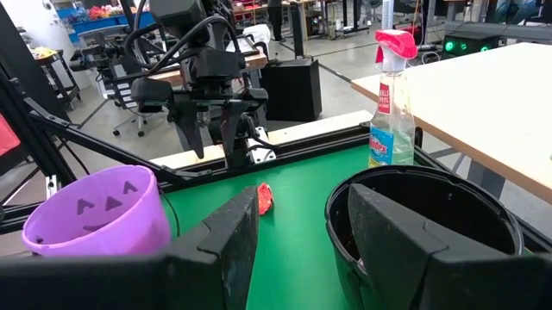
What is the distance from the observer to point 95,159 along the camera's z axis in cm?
252.6

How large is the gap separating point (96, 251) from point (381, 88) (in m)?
0.470

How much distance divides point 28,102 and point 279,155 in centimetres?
49.5

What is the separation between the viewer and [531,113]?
0.650 m

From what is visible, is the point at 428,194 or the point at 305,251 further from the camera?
the point at 305,251

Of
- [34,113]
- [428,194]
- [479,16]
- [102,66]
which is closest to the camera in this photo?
[428,194]

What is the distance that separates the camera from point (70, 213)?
1.475 ft

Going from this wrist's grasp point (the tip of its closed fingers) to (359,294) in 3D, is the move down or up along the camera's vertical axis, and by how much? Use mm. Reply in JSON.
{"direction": "down", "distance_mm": 115}

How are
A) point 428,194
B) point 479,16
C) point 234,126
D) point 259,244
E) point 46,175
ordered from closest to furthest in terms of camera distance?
1. point 428,194
2. point 234,126
3. point 259,244
4. point 46,175
5. point 479,16

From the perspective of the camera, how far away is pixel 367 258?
0.088 m

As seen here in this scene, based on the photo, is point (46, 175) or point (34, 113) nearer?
point (34, 113)

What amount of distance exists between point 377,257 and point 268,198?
1.466 ft

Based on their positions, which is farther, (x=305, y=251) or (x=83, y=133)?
(x=83, y=133)

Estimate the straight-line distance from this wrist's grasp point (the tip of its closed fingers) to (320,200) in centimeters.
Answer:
42.9

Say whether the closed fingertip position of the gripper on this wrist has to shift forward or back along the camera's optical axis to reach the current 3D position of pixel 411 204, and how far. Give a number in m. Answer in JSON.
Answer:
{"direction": "forward", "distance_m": 0.260}

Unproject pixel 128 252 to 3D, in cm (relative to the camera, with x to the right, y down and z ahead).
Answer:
(-19.9, 13.5, 37.7)

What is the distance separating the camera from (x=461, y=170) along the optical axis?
1.971 ft

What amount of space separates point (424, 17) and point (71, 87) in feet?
16.287

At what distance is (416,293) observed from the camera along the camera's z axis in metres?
0.064

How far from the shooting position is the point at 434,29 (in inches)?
147.81

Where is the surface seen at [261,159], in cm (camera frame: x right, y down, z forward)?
(-3.2, 1.5, 64.6)

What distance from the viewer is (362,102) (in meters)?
2.953

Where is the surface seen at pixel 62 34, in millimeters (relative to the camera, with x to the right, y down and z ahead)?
(-3072, -1722, 3999)

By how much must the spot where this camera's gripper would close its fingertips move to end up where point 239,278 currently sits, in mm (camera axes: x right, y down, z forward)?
(-21, 16, -32)

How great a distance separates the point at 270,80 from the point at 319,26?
2.996 metres

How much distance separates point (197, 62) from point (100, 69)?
177.0cm

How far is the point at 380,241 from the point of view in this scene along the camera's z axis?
79mm
